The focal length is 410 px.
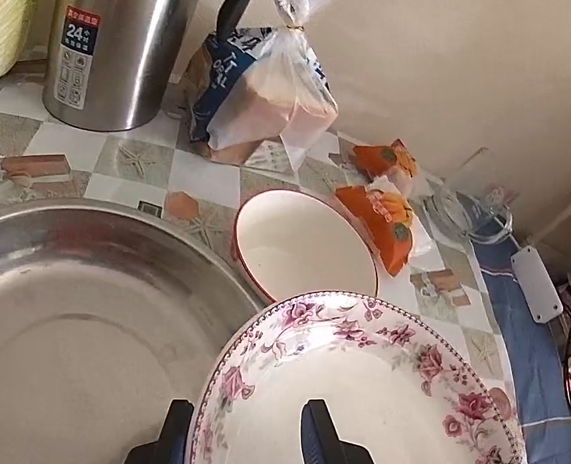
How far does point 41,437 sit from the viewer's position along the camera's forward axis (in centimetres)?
15.8

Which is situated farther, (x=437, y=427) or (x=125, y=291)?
(x=125, y=291)

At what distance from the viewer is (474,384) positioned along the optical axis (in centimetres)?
17.9

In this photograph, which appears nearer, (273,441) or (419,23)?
(273,441)

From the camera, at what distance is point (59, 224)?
0.21 metres

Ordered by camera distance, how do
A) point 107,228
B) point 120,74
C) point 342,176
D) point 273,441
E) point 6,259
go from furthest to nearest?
point 342,176 > point 120,74 > point 107,228 > point 6,259 > point 273,441

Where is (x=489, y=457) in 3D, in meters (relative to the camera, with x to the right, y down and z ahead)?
(0.107, 0.107, 0.165)

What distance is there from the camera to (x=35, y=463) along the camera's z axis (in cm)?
14.8

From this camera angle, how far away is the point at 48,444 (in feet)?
0.52

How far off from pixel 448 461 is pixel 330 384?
85 mm

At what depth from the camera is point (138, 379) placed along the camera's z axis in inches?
8.06

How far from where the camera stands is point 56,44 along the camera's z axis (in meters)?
0.29

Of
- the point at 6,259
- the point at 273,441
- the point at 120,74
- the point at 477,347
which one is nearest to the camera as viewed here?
the point at 273,441

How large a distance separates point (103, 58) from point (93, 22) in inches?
1.42

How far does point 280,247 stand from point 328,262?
0.136 feet

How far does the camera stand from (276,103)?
0.33 m

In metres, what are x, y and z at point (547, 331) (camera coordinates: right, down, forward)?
(0.423, 0.136, 0.540)

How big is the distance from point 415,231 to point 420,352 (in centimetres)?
25.3

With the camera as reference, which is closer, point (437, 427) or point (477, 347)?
point (437, 427)

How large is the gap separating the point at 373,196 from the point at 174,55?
0.24 metres

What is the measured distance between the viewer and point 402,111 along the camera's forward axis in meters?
0.54

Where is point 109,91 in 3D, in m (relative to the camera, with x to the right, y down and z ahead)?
(-0.150, -0.131, 0.323)

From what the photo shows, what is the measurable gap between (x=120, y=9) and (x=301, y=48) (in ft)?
0.51
